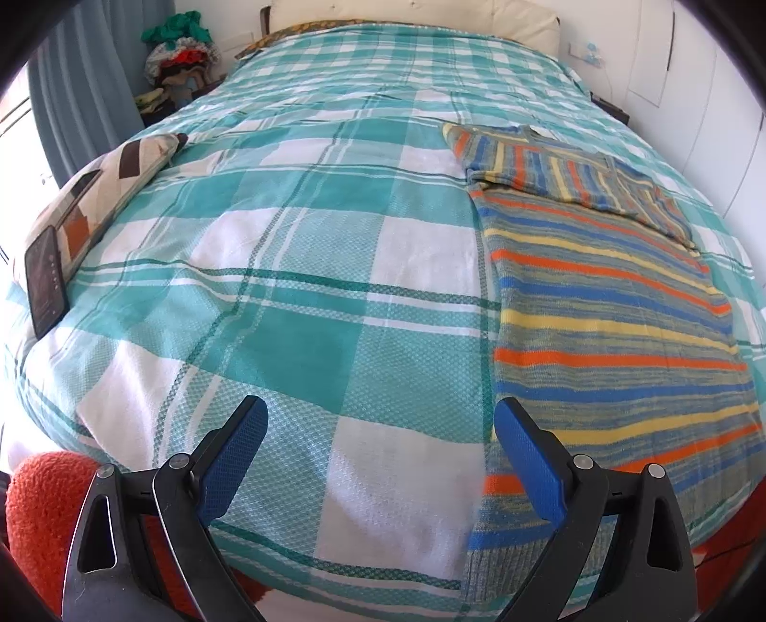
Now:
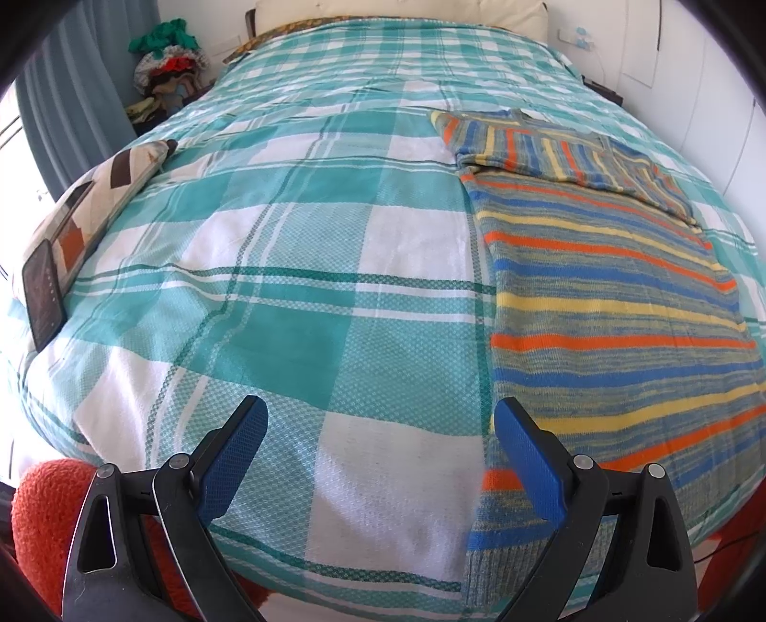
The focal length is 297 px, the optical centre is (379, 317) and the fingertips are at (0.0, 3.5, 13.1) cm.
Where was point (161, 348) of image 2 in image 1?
[171, 345]
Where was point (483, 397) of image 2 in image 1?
[485, 408]
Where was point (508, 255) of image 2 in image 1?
[513, 273]
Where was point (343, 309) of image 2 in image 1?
[354, 317]
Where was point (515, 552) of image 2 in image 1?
[512, 552]
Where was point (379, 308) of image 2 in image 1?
[389, 318]
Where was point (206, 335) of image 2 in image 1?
[218, 335]
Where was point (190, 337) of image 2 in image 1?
[202, 336]
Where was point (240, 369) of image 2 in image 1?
[254, 371]
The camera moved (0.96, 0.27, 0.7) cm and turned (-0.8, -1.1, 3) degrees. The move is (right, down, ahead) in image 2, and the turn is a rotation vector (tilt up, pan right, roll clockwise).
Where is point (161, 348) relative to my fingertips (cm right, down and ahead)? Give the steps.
Same point in image 1: (171, 345)
Lens distortion: too large to triangulate
Estimated depth ≈ 14.5 cm
Right of the camera ≈ -13.4 cm
Down from the camera ≈ 1.9 cm
Offset = (right, down, depth) - fingertips = (-13.4, 1.9, 14.5) - (0.0, 3.5, 13.1) = (-13.4, -1.6, 1.4) cm
Between the fingers? no
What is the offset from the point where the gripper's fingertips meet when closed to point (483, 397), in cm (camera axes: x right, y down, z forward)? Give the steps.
Same point in image 1: (485, 408)
Lens distortion: too large to triangulate
Estimated depth ≈ 13.8 cm
Right of the camera ≈ 5.2 cm
Down from the camera ≈ 4.0 cm
Offset = (right, down, depth) - fingertips = (5.2, 4.0, 13.8) - (0.0, 3.5, 13.1) = (5.2, 0.5, 0.7) cm
Between the fingers? no
